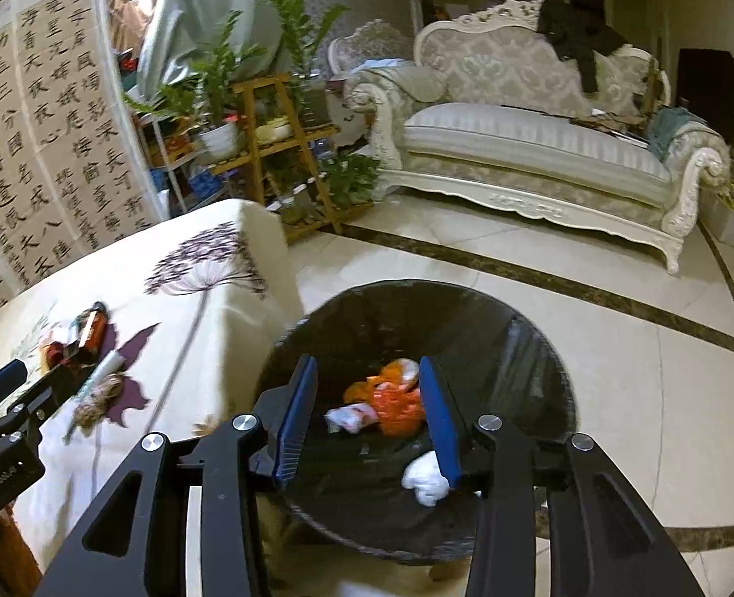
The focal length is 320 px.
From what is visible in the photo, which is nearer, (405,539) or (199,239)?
(405,539)

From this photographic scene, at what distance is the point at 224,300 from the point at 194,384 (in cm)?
8.2

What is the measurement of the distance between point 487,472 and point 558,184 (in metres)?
1.40

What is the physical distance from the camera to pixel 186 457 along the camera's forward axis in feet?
0.21

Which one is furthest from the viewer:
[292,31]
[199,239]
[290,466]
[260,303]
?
[292,31]

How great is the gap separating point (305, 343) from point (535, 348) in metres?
0.23

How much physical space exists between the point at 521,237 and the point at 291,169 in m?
1.07

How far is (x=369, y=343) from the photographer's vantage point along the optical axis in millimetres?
370

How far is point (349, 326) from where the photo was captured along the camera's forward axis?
34.9 cm

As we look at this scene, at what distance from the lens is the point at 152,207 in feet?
3.03

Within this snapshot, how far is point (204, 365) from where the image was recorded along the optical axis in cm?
19.2

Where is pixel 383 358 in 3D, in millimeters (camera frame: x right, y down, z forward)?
(21, 73, 383)

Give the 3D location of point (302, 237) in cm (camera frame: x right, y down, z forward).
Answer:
(-30.6, -29.0, 147.0)

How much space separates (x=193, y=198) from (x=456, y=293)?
54.69 inches

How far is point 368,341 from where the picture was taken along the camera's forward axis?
0.37 m

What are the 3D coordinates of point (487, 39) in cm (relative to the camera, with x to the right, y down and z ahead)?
(71.0, -151.2, 129.7)

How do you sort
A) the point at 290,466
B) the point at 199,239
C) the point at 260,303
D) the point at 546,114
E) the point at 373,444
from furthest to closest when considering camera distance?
the point at 546,114, the point at 199,239, the point at 260,303, the point at 373,444, the point at 290,466

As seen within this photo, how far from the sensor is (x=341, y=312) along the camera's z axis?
339 millimetres

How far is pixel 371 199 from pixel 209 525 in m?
1.54

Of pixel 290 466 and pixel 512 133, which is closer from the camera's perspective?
pixel 290 466

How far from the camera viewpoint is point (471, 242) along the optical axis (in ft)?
4.25

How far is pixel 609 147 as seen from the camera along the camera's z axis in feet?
2.91

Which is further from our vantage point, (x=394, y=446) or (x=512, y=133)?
(x=512, y=133)
